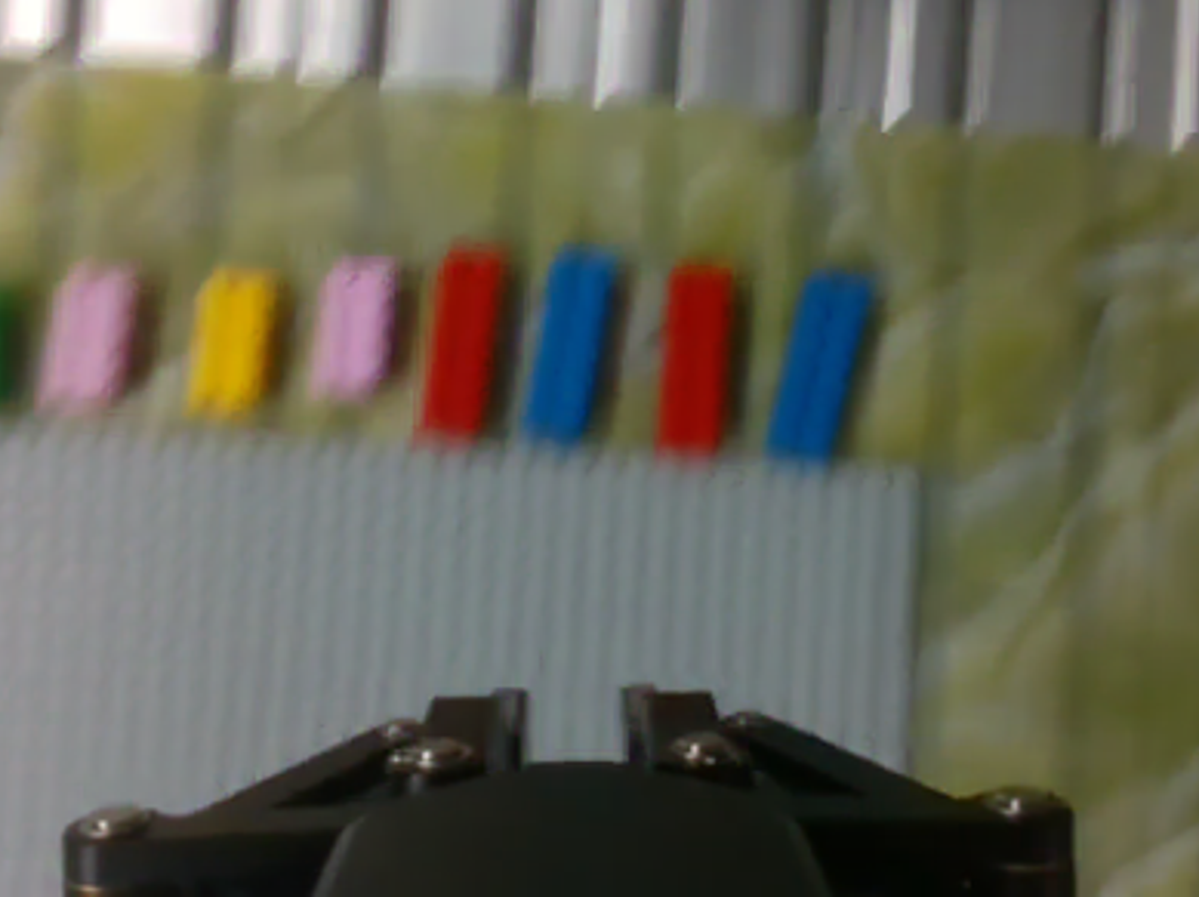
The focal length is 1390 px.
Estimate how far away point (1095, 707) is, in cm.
37.2
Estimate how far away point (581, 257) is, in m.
0.364
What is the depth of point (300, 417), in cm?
36.5
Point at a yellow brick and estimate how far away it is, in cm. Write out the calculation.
Position in the image: (241, 291)
Endpoints: (226, 417), (240, 269)
Size in pixels = sqrt((240 - 226)^2 + (417 - 269)^2) = 149 px
Real size ≈ 3.9 cm
Depth = focal length * real size / size in pixels = 1390 * 3.9 / 149 = 36.4 cm
